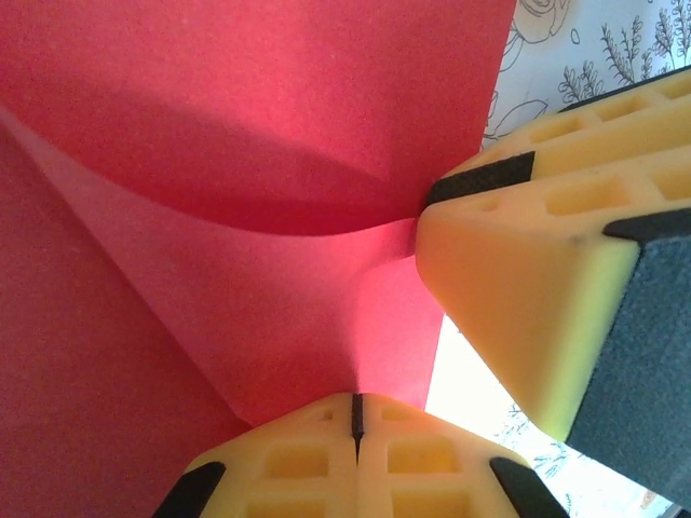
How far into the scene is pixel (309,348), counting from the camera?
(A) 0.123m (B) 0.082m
B
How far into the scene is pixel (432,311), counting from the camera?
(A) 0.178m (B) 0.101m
B
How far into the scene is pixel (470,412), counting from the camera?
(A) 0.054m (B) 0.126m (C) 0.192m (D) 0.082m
B
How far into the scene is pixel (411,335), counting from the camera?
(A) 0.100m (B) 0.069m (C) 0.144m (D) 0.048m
A
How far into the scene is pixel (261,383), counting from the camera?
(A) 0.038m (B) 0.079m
B
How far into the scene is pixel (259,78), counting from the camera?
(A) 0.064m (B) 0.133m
A
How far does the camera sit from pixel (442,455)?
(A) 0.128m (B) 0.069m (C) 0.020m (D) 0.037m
B
